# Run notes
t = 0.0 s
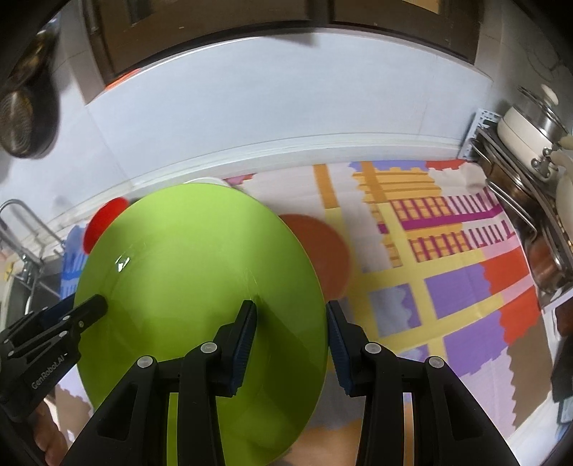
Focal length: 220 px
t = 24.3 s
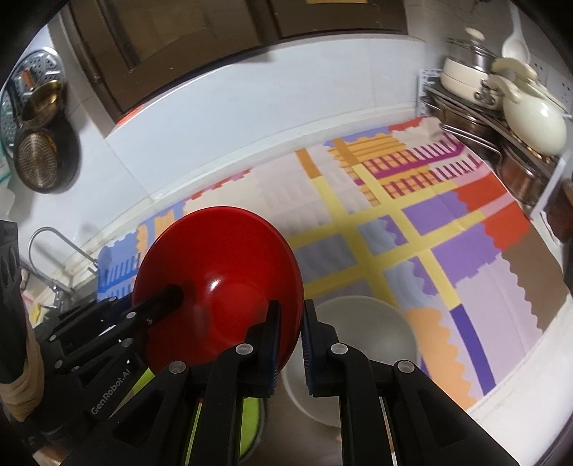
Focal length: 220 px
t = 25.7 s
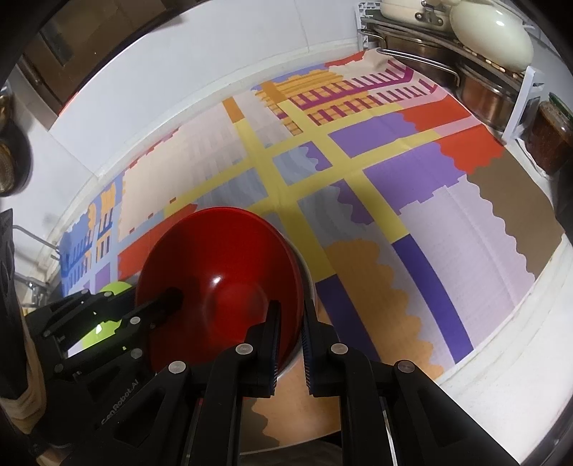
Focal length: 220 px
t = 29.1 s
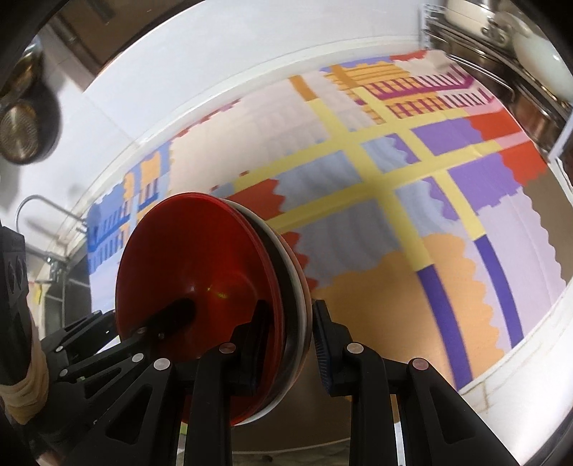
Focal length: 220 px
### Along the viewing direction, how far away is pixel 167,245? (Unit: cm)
I'd say 12.8 centimeters.

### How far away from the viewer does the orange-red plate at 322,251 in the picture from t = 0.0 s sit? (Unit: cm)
Its depth is about 22.9 centimeters.

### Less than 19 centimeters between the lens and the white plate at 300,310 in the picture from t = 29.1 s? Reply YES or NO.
YES

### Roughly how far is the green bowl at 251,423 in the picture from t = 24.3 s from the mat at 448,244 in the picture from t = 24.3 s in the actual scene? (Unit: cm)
My estimate is 35.3 centimeters.

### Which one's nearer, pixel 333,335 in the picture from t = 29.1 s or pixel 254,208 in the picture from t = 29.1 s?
Pixel 333,335 in the picture from t = 29.1 s, it seems.

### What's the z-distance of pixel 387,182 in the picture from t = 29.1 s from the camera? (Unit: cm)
That's 22.8 centimeters.

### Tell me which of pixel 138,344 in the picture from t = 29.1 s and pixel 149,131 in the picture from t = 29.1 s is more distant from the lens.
Pixel 149,131 in the picture from t = 29.1 s, I'd say.

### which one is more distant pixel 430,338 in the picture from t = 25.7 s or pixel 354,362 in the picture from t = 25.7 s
Pixel 430,338 in the picture from t = 25.7 s is further away.

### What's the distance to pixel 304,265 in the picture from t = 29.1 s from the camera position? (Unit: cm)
Close to 22.3 centimeters.

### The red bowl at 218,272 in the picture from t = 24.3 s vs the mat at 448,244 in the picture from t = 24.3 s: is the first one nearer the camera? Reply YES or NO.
YES

